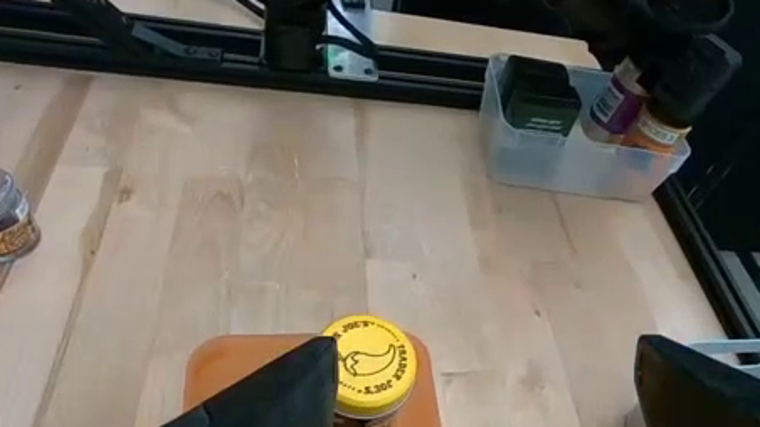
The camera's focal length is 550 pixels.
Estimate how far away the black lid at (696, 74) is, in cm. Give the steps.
True span ≈ 7.7 cm
Edges: (661, 118), (724, 41)
Span in pixels = √((724 - 661)² + (118 - 41)²) = 99 px
Distance from the camera = focal length × true span / span in pixels = 550 × 7.7 / 99 = 42.8 cm
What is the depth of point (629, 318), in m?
0.45
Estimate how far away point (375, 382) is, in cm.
24.2
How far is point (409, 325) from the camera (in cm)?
39.5
